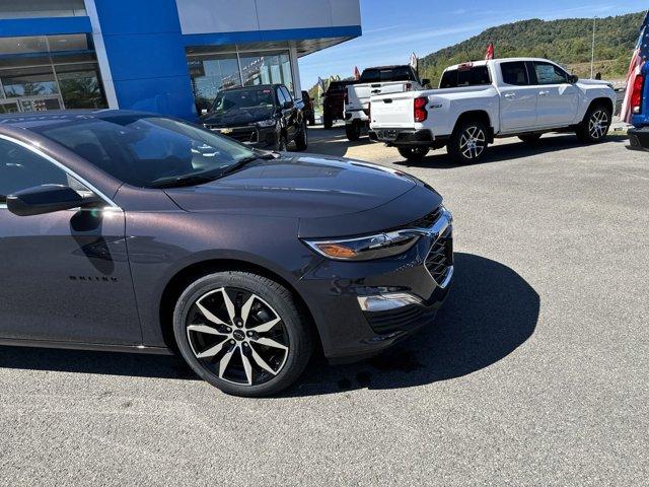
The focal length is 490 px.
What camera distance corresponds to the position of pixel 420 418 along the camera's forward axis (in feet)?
8.17

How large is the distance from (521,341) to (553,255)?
1.65 metres

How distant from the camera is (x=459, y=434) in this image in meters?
2.35

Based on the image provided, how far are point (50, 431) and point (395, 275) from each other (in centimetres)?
205

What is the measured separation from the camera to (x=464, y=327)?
10.8 ft

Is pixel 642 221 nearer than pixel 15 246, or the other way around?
pixel 15 246

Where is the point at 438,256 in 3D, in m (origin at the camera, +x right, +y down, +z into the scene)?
(0.68, 0.08, 2.92)

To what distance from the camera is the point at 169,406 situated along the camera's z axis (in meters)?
2.78

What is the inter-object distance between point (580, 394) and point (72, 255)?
112 inches

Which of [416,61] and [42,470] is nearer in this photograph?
[42,470]

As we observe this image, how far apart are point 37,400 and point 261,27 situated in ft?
56.7

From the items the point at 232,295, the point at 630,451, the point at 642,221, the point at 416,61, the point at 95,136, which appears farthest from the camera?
the point at 416,61

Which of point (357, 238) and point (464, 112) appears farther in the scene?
point (464, 112)

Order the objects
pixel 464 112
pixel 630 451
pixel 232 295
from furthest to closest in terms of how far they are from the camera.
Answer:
pixel 464 112
pixel 232 295
pixel 630 451

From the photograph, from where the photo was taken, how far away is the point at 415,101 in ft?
28.9

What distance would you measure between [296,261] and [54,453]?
157 centimetres

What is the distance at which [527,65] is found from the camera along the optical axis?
9977 millimetres

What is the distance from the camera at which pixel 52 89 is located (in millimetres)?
17625

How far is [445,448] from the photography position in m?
2.27

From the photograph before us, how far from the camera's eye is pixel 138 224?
2.63 m

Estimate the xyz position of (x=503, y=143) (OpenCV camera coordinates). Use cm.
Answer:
(439, -245, 1195)

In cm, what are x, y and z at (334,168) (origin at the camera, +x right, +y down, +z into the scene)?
(7, -53, 345)

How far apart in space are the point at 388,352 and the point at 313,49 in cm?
2335
